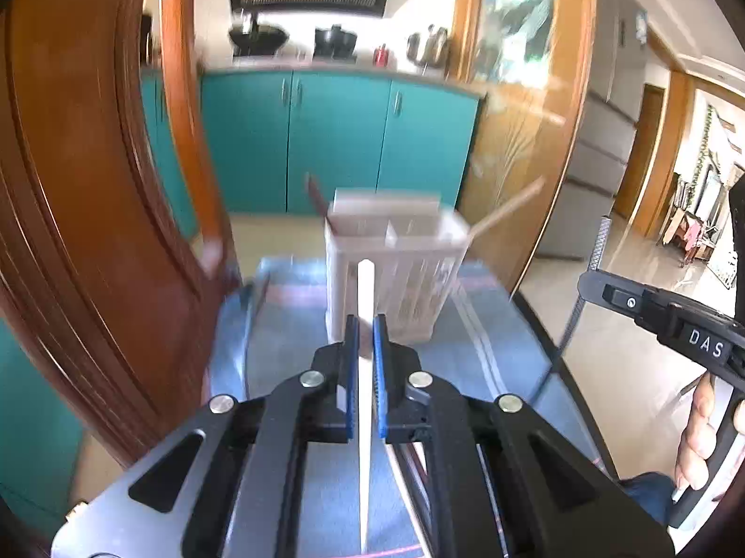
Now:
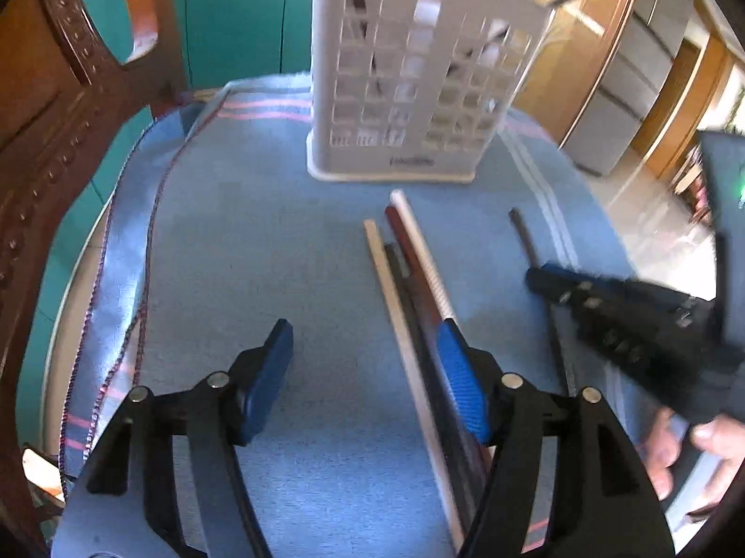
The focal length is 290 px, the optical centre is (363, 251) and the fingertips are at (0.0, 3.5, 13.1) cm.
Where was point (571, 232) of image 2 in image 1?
[498, 361]
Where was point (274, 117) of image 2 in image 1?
[304, 305]
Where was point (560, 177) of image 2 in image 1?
[496, 319]
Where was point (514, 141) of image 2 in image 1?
[462, 299]
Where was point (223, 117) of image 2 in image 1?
[270, 303]
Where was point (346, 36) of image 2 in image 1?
[348, 284]
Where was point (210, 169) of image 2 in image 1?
[272, 342]
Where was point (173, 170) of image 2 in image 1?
[249, 345]
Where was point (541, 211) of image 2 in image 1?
[475, 351]
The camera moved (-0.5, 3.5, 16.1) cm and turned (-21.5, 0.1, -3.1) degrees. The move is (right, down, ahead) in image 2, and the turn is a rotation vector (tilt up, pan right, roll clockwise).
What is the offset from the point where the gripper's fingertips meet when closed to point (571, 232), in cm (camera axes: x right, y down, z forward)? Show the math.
Same point in image 1: (498, 361)
Lens distortion: too large to triangulate
Depth ≈ 20.1 cm
Right of the camera ≈ 17.8 cm
Down from the camera ≈ -1.6 cm
From the fingertips = (right, down, depth) − fingertips = (17.8, -1.6, 20.1) − (0.0, 3.5, 13.1) = (17.8, -5.1, 7.0) cm
Between the fingers? no
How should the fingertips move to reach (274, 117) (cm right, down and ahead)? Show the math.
Same point in image 1: (304, 305)
Lens distortion: too large to triangulate
Depth ≈ 22.4 cm
Right of the camera ≈ -7.8 cm
Down from the camera ≈ -11.7 cm
From the fingertips = (right, down, depth) − fingertips = (-7.8, -11.7, 22.4) − (0.0, 3.5, 13.1) = (-7.8, -15.2, 9.3) cm
Between the fingers? no
